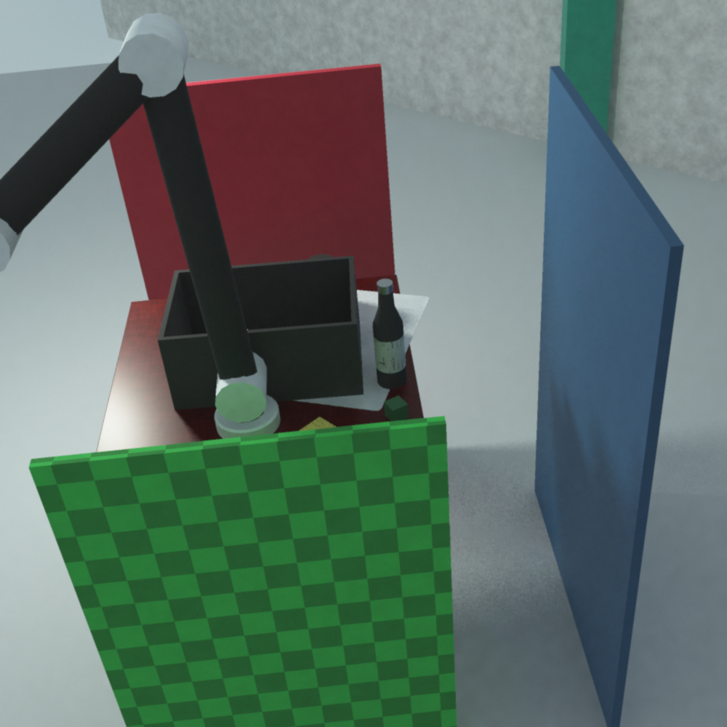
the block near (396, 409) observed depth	1.8 m
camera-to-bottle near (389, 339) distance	1.9 m
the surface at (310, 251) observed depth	2.5 m
